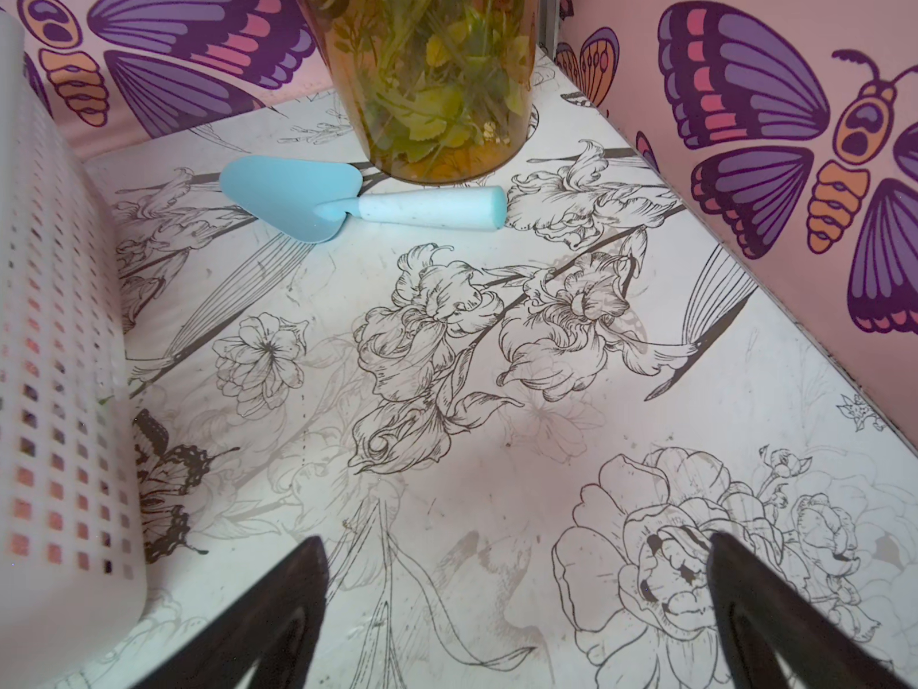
The distance from the gripper fingertips to the white basket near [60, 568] is what (mm)? Leave out the unit. Answer: 153
